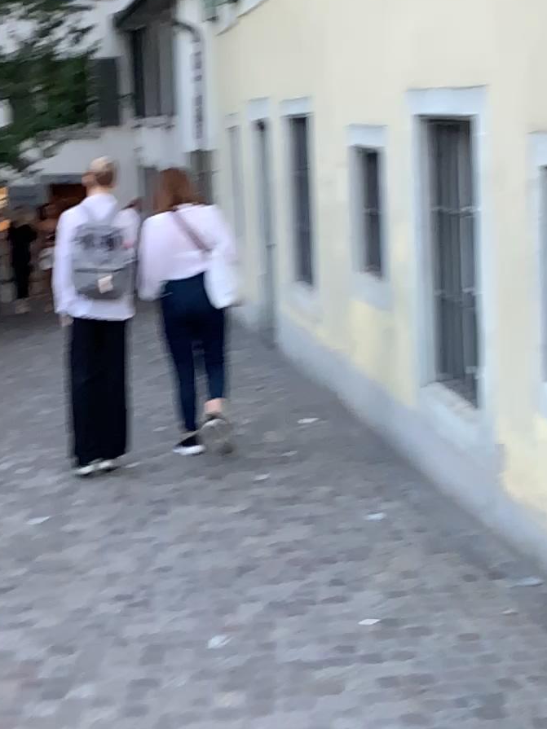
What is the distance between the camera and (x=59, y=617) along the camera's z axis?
4.78 m

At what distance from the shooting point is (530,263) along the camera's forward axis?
4854 millimetres

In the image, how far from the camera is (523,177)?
15.7 ft

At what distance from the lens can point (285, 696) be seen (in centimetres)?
393

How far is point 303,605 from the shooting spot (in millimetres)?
4754
